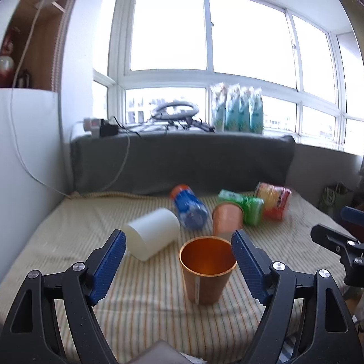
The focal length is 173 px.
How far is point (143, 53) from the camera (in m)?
1.013
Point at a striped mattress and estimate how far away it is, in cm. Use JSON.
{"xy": [140, 296], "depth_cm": 21.2}
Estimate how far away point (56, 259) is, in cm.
25.6
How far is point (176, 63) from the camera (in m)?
1.064
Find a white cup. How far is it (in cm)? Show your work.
Pixel: (154, 233)
Edges: (142, 215), (161, 250)
Span in pixels = √((161 − 142)² + (250 − 215)²) = 40 px
True span ≈ 7.0 cm
Distance = focal length × true span ÷ span in pixels = 173 × 7.0 ÷ 40 = 30.3 cm
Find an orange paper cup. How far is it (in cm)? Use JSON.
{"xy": [206, 269], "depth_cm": 23.4}
